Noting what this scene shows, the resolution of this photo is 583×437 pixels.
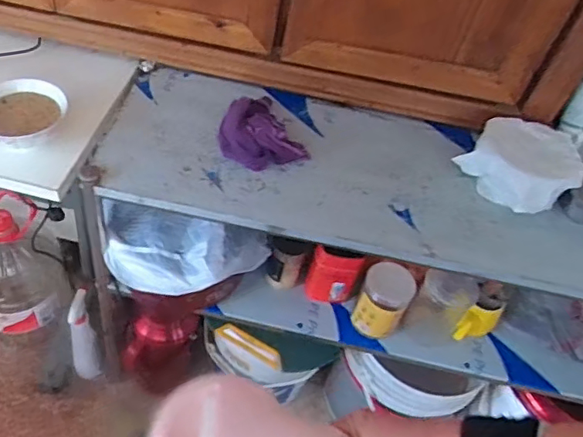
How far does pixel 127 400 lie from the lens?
1.407m

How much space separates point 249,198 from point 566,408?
0.768m

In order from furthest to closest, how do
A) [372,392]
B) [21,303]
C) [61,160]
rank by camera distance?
[21,303] → [372,392] → [61,160]

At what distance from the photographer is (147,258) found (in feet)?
3.003

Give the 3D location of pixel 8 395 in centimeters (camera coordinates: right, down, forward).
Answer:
(-70.2, 43.9, 131.8)

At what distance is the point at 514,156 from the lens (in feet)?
3.138

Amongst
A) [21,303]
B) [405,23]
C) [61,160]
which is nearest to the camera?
[61,160]

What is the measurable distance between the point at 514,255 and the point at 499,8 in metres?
0.384

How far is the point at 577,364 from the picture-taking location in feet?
3.636

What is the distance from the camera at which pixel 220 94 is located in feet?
3.281

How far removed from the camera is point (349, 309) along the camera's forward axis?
3.651 feet

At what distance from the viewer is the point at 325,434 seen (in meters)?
0.478

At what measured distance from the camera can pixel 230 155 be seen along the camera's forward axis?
2.932ft

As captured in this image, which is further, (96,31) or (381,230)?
(96,31)

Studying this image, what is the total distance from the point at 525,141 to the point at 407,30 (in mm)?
265

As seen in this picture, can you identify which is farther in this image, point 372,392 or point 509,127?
point 372,392

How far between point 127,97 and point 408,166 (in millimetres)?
507

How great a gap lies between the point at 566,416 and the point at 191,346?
2.528 feet

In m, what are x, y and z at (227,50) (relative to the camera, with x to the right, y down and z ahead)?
(-0.118, -0.309, 0.979)

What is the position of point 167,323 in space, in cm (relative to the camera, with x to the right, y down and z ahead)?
(-28.0, 23.2, 122.2)

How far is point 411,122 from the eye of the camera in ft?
3.385

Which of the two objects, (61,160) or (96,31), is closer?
(61,160)

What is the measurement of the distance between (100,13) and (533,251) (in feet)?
2.751
